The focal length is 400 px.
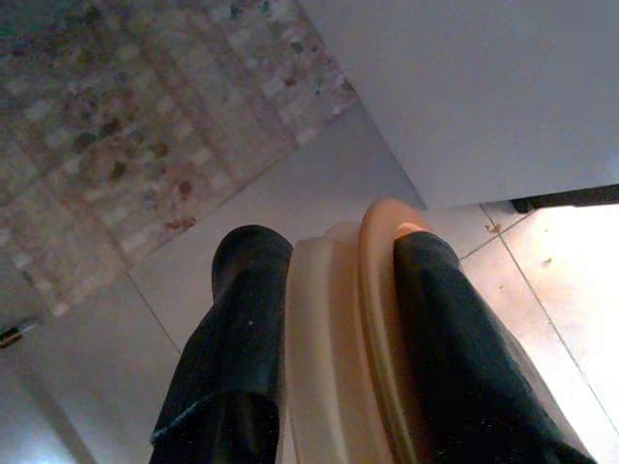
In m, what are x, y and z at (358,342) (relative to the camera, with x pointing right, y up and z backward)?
(0.008, -0.019, -0.067)

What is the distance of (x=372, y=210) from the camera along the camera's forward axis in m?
0.093

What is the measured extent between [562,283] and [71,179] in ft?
2.954

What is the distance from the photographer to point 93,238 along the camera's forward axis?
66.3cm

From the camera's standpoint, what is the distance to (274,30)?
2.233 feet

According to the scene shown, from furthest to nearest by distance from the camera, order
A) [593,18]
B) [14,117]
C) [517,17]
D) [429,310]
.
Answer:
[14,117]
[517,17]
[593,18]
[429,310]

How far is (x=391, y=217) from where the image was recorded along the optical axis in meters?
0.095

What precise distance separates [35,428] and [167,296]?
307 mm

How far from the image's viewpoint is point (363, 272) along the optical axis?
0.075 meters

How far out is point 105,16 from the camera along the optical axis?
654 millimetres

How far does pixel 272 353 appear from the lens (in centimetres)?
6.1

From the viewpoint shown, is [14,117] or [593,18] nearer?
[593,18]

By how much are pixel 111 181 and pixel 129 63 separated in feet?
0.666

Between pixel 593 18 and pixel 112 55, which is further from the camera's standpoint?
pixel 112 55

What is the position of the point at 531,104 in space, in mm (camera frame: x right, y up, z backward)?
(186, 109, -332)

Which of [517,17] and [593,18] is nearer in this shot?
[593,18]

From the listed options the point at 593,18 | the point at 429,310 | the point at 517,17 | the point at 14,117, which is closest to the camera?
the point at 429,310

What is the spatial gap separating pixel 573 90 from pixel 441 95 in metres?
0.173

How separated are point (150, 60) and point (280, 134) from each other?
0.831 ft

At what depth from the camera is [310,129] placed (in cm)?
69.0

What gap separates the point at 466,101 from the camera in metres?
0.410

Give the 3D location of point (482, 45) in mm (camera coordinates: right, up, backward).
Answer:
(148, 164, -342)

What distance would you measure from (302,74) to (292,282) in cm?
67.4
